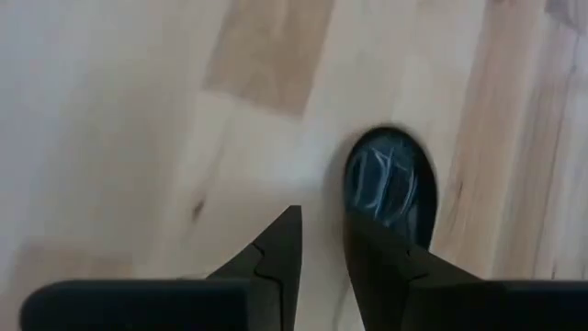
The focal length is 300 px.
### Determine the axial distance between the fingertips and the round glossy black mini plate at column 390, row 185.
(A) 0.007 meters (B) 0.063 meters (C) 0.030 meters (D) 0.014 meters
(C) 0.030 meters

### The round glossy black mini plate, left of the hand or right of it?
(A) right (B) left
(A) right

